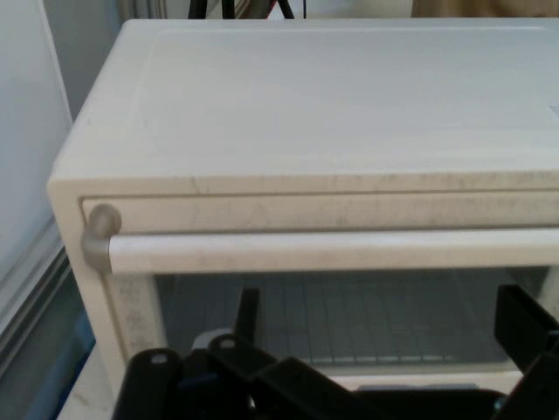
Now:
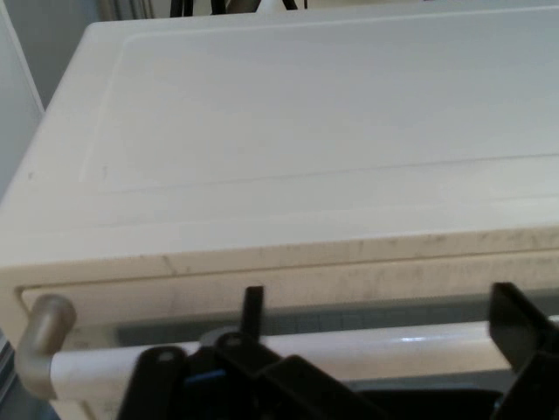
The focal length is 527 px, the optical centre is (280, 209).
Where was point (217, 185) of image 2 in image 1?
[233, 136]
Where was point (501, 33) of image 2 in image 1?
[468, 45]
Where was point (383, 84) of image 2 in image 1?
[367, 76]
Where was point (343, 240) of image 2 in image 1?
[326, 174]
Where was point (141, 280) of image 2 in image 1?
[173, 196]
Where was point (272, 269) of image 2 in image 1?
[272, 194]
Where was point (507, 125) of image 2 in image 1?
[460, 108]
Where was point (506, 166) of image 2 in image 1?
[454, 134]
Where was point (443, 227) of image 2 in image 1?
[400, 169]
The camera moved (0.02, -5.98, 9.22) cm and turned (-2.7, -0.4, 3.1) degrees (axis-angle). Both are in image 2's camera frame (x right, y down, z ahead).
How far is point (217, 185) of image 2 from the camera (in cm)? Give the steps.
Same point in image 1: (233, 136)
Lens distortion: small
With the camera's turn undone = (233, 136) rotated by (2.7, 0.4, -3.1) degrees = (232, 113)
Parallax in y = 113 - 185 = -72 px
Pixels from centre = 113 - 209 = -96 px
Depth = (focal length × move down - pixels from centre × move ahead) / parallax = (527 × (-5.98) - (-96) × 9.22) / (-72) = (-3151.46 - (-885.12)) / (-72) = -2266.34 / (-72) = 31.5 cm
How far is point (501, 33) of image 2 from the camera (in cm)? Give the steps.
Same point in image 1: (468, 45)
Lens distortion: small
With the camera's turn undone = (468, 45) rotated by (2.7, 0.4, -3.1) degrees = (465, 7)
Parallax in x = 465 - 501 = -36 px
Pixels from centre = 465 - 280 = 185 px
Depth = (focal length × move right - pixels from centre × move ahead) / parallax = (527 × 0.02 - 185 × 9.22) / (-36) = (10.54 - 1705.7) / (-36) = -1695.16 / (-36) = 47.1 cm
